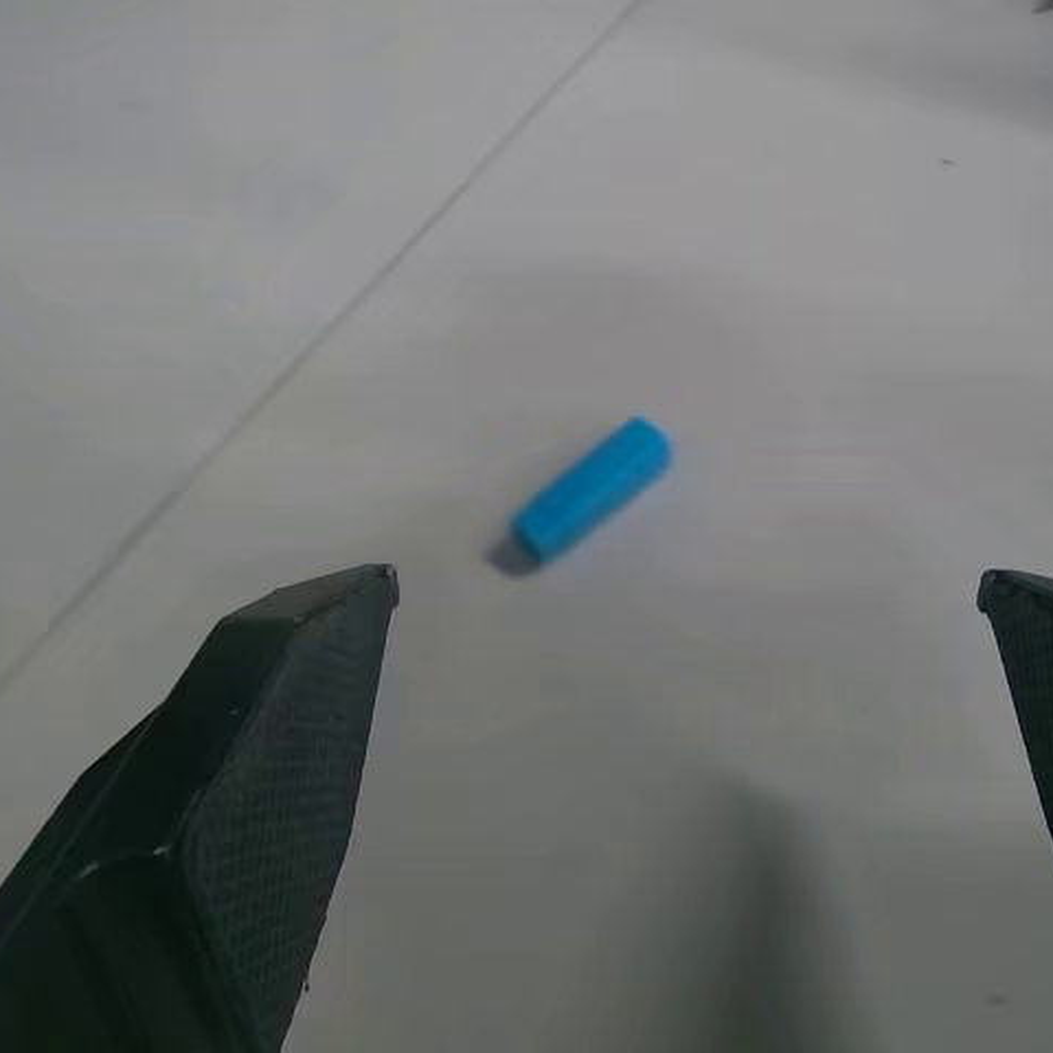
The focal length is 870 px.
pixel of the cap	(591, 485)
